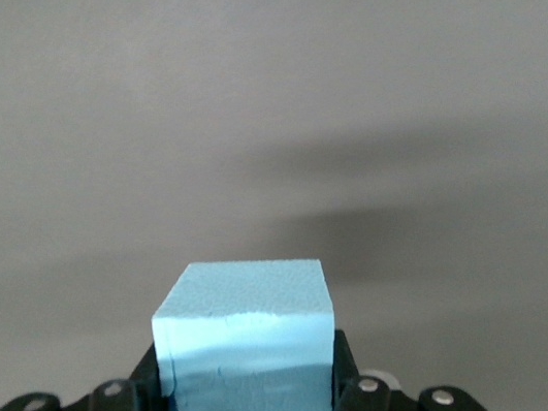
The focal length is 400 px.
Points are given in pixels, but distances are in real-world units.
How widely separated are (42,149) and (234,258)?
0.181m

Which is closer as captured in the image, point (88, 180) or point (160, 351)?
point (160, 351)

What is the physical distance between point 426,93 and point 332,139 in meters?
0.082

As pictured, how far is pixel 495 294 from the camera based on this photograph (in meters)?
0.365

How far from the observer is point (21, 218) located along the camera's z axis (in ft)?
1.122

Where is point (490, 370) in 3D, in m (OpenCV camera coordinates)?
(0.216, 0.164, 0.389)

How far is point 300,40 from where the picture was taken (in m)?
0.305

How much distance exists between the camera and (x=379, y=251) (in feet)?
1.157

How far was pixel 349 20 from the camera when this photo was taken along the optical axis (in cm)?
30.1

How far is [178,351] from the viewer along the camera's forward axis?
12.1 cm

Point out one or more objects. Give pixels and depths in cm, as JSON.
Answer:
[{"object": "blue block", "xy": [244, 354], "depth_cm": 12.1}]

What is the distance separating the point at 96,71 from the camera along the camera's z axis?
0.310 m

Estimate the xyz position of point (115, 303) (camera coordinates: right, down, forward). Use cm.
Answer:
(-14.6, 9.0, 36.5)

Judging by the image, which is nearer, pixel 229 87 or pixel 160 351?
pixel 160 351

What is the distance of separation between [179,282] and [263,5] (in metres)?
0.233

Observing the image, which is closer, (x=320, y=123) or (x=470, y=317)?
(x=320, y=123)

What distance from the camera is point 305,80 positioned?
312mm

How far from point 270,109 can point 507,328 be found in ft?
0.994
